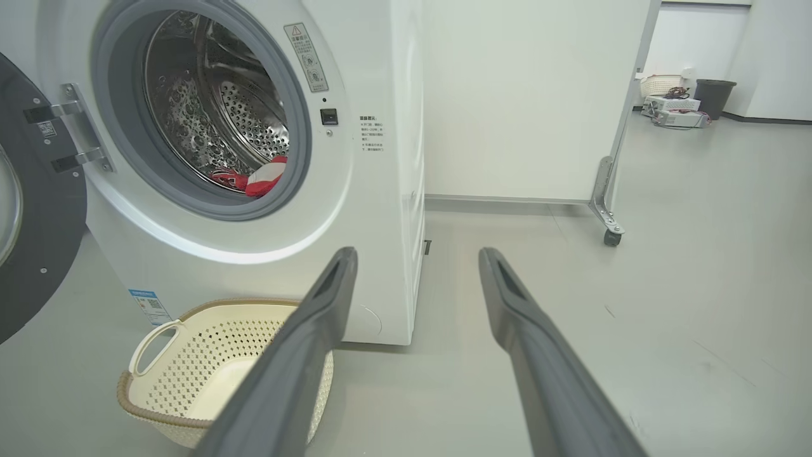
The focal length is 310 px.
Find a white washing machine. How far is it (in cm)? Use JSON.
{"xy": [201, 87], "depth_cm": 74.1}
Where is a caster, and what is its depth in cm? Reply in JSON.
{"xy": [610, 237], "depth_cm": 93.8}
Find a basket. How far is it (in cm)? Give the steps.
Pixel: (173, 395)
Endpoints: (148, 421), (237, 298)
Span in pixels = √((237 - 148)² + (421 - 298)²) = 152 px
Actual span ≈ 23.0 cm
Distance = focal length · actual span / span in pixels = 310 · 23.0 / 152 = 46.9 cm
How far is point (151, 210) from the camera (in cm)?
53.0
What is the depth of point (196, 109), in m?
0.729
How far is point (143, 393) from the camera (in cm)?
45.0
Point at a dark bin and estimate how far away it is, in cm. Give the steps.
Pixel: (714, 89)
Endpoints: (696, 87), (726, 102)
Span in pixels = √((726 - 696)² + (102 - 87)²) = 34 px
Actual span ≈ 28.4 cm
Distance = focal length · actual span / span in pixels = 310 · 28.4 / 34 = 258.9 cm
